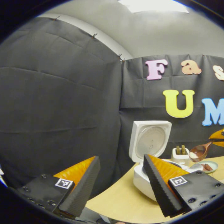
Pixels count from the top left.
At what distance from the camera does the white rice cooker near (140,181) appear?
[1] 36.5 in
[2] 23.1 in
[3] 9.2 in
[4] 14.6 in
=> [4] 14.6 in
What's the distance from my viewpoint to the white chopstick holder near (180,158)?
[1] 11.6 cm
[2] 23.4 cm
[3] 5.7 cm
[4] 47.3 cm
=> [4] 47.3 cm
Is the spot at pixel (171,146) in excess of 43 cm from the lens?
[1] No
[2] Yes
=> [2] Yes
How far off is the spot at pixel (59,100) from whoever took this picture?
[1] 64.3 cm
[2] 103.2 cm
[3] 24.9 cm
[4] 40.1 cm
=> [1] 64.3 cm
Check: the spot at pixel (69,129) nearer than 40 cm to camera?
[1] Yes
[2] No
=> [2] No
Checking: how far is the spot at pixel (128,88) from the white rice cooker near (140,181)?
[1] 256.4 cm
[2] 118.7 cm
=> [2] 118.7 cm
